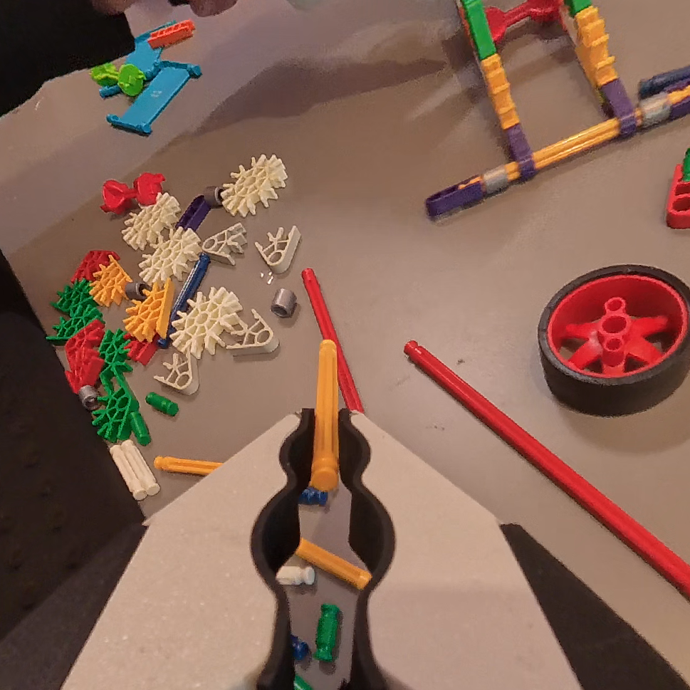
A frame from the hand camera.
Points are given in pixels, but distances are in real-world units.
Input: Please give distance of point (562, 181) from point (340, 446).
Output: 16.7 centimeters
Input: Quick one: point (340, 446) or point (567, 181), which is farther out from the camera?
Output: Point (567, 181)
Input: What's the depth to point (307, 349)?
Output: 25.0 centimeters
Input: At what distance from the camera does point (567, 503) appear?
Output: 17.0 centimeters
Input: Say the depth of point (562, 181).
Output: 24.9 centimeters
Input: Point (247, 617) closer than 9.6 centimeters to the lens? (Y/N)
Output: Y
